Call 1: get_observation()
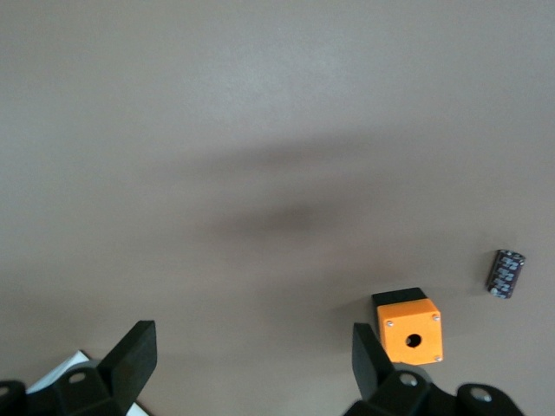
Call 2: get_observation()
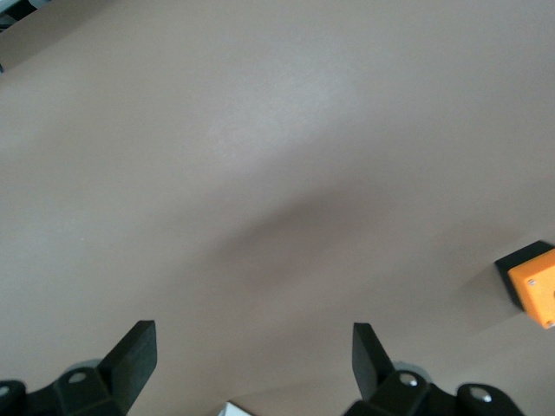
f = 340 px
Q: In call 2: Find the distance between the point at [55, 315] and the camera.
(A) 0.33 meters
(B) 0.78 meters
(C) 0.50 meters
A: C
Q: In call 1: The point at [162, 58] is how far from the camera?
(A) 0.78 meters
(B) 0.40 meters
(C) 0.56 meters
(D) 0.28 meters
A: B
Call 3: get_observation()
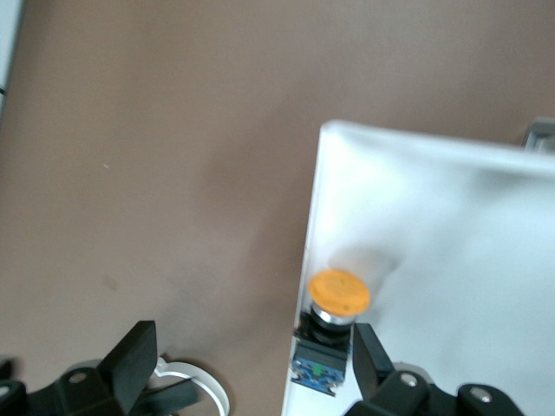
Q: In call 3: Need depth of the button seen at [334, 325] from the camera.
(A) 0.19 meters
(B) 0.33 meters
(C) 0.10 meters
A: A
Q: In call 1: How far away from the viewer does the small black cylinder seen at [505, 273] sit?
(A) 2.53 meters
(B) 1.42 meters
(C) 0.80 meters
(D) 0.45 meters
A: D
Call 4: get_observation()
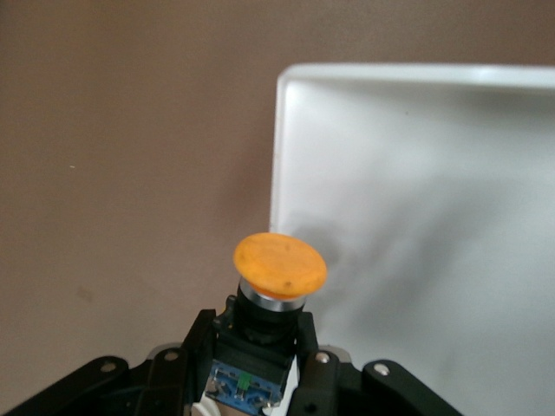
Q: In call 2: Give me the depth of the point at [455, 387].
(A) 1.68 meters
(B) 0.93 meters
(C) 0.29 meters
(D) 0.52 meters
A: D
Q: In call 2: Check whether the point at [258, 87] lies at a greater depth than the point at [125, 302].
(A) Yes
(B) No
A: B
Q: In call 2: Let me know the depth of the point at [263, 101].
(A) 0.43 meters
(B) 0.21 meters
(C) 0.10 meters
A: A
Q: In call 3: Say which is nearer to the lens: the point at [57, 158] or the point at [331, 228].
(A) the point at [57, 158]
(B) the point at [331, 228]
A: B
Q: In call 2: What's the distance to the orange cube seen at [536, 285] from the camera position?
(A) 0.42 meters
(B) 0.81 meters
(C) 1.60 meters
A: A
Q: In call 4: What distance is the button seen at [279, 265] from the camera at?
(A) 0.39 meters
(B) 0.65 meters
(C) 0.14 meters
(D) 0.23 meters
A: C
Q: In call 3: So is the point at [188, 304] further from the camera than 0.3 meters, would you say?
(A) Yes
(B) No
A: A
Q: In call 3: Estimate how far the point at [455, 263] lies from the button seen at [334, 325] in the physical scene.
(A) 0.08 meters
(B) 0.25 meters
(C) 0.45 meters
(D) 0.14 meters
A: A
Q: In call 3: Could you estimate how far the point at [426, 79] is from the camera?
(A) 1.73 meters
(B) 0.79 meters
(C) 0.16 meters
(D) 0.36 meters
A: D
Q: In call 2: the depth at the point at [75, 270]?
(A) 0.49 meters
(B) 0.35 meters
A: A
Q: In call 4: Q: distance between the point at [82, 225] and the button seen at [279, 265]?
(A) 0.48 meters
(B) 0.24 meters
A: A
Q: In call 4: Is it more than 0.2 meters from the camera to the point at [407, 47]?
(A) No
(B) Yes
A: B
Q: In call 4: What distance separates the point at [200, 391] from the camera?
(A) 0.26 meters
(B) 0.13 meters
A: B
